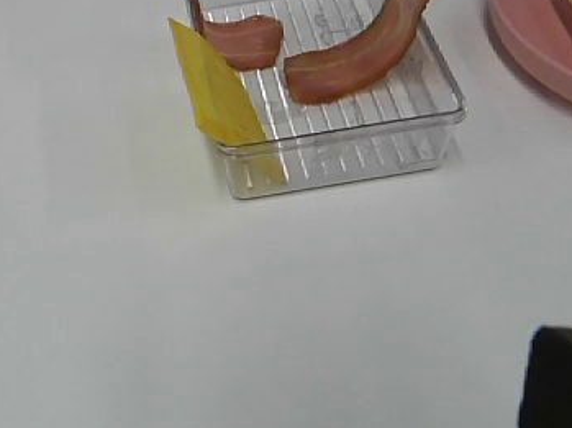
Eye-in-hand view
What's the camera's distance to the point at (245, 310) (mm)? 413
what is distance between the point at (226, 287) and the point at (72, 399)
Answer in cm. 10
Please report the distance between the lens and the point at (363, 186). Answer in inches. 18
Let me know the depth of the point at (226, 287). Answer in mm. 421
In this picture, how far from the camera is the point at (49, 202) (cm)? 46
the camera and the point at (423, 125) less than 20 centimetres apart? Nope.
